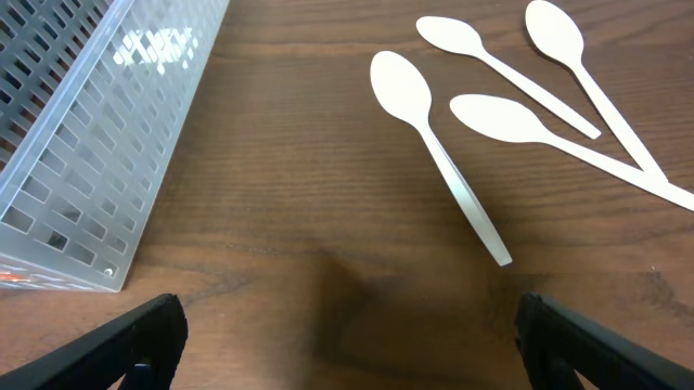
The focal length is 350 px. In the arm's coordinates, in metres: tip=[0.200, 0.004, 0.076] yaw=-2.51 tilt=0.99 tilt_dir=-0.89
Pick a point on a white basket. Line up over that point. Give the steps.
White basket: at (104, 57)
Going straight down, the gripper lands at: (356, 362)
Gap right in the picture ~ -0.123 m
Gap up in the picture ~ 0.130 m
Picture right, in the arm's axes = (cos(yaw), sin(yaw)) = (cos(-2.51), sin(-2.51)) = (-0.807, -0.590)
Picture up, in the arm's axes = (-sin(yaw), cos(yaw)) = (0.590, -0.807)
Move = gap right * picture right + gap up * picture up = -0.123 * (-0.807, -0.590) + 0.130 * (0.590, -0.807) = (0.176, -0.032) m
New position = tip + move = (0.200, 0.004) + (0.176, -0.032) = (0.376, -0.028) m
Distance to move = sqrt(0.176**2 + (-0.032)**2) = 0.179 m
Lined up before moving (within 0.02 m)? 0.179 >= 0.02, so no
